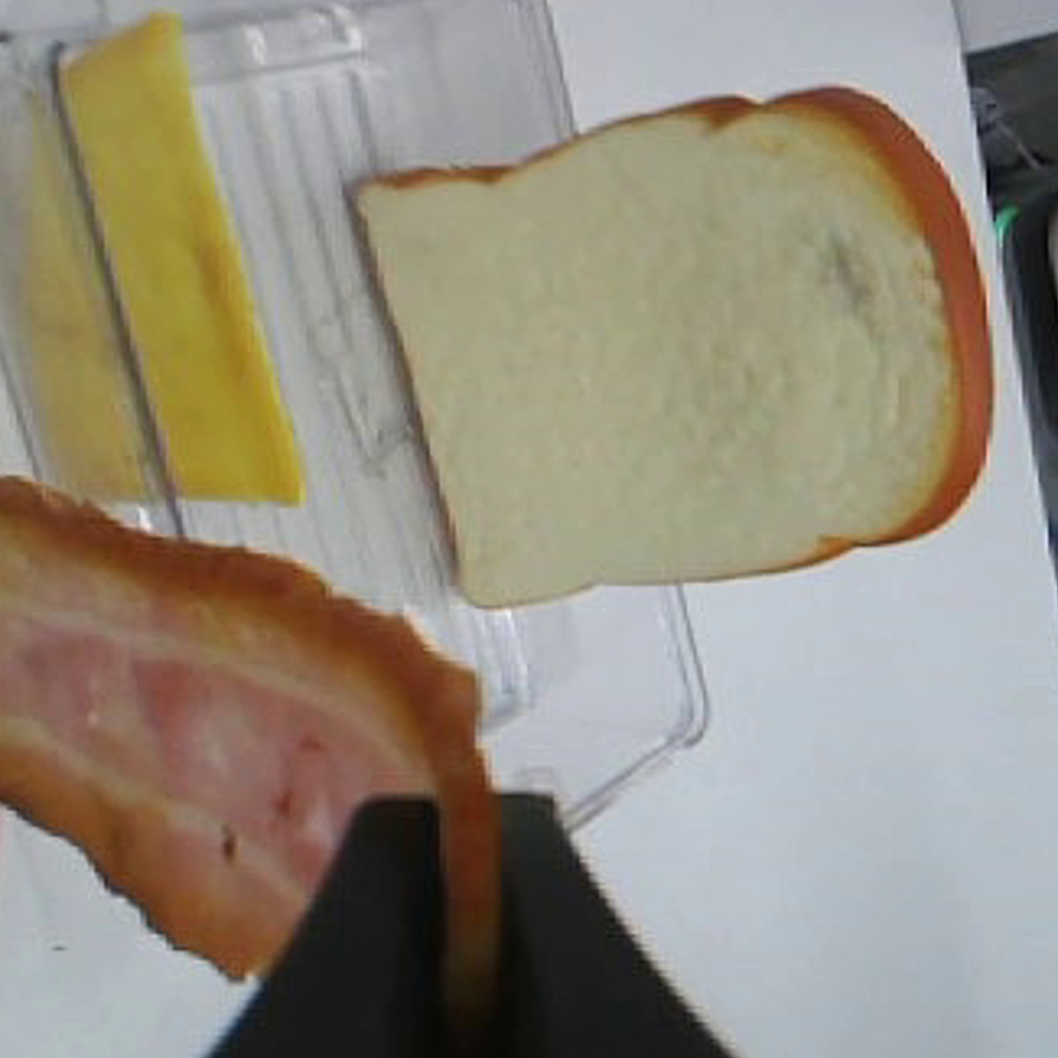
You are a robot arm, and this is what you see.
### Give me the depth of the thick white bread slice at (691, 333). Roughly is fine.
13 inches

### Would you mind estimating how wide the thick white bread slice at (691, 333) is? Roughly is fine.
5 inches

